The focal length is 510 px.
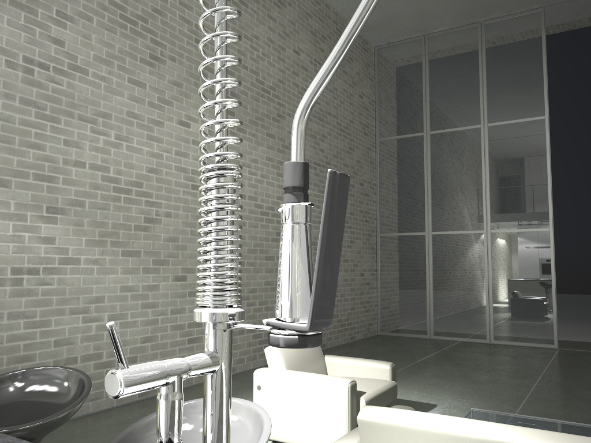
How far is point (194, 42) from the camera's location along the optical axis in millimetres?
6023

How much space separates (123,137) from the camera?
5.08 m

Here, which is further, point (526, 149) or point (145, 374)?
point (526, 149)

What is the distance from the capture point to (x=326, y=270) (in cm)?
32

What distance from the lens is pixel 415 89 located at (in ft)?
33.7

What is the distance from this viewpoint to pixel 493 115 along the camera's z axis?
9443mm

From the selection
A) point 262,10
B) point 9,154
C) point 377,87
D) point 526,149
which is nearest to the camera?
point 9,154

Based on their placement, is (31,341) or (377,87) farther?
(377,87)

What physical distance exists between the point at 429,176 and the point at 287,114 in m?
3.60

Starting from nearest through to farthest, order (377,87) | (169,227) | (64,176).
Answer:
(64,176), (169,227), (377,87)

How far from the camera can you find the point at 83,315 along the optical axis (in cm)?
462

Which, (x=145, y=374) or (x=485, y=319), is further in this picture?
(x=485, y=319)

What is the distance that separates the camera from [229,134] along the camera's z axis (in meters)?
6.51

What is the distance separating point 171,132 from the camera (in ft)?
18.5

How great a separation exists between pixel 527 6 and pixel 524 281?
16.0 ft

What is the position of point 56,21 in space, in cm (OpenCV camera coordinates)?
(-210, -176, 451)

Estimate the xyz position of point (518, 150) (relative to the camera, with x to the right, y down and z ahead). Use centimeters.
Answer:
(399, -127, 917)

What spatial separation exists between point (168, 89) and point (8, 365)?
3.16 m

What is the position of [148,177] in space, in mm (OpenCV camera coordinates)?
(-1531, -460, 5336)

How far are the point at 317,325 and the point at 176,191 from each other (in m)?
5.53

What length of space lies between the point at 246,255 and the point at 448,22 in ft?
20.6

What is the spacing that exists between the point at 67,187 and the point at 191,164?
5.35 ft

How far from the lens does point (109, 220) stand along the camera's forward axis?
16.1ft
